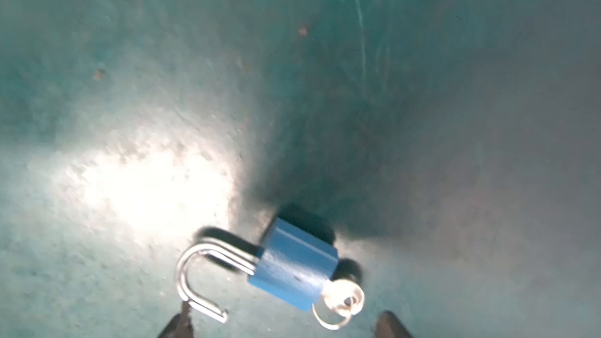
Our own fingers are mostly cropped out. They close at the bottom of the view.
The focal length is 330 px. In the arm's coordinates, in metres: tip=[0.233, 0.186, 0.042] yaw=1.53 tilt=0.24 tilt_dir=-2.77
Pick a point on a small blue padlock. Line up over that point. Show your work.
Small blue padlock: at (293, 267)
Where the gripper would land: (287, 283)
Gap right in the image ~ 0.003 m
Gap up in the image ~ 0.006 m
Image right, in the arm's axes = (cos(yaw), sin(yaw)) = (cos(1.53), sin(1.53)) = (0.041, 0.999)
Image up, in the arm's axes = (-sin(yaw), cos(yaw)) = (-0.999, 0.041)
Move = gap right * image right + gap up * image up = 0.003 * (0.041, 0.999) + 0.006 * (-0.999, 0.041) = (-0.006, 0.003) m
Goal = tip + move = (0.233, 0.186) + (-0.006, 0.003) = (0.227, 0.189) m
Distance to move = sqrt((-0.006)**2 + 0.003**2) = 0.007 m
Already lined up (within 0.02 m)? 0.007 < 0.02, so yes
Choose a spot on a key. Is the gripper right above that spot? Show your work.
Key: at (344, 299)
Where the gripper would land: (287, 283)
Gap right in the image ~ 0.022 m
Gap up in the image ~ -0.012 m
Image right, in the arm's axes = (cos(yaw), sin(yaw)) = (cos(1.53), sin(1.53)) = (0.041, 0.999)
Image up, in the arm's axes = (-sin(yaw), cos(yaw)) = (-0.999, 0.041)
Move = gap right * image right + gap up * image up = 0.022 * (0.041, 0.999) + (-0.012) * (-0.999, 0.041) = (0.013, 0.021) m
Goal = tip + move = (0.233, 0.186) + (0.013, 0.021) = (0.246, 0.207) m
Distance to move = sqrt(0.013**2 + 0.021**2) = 0.025 m
Lined up (within 0.02 m)? 0.025 >= 0.02, so no
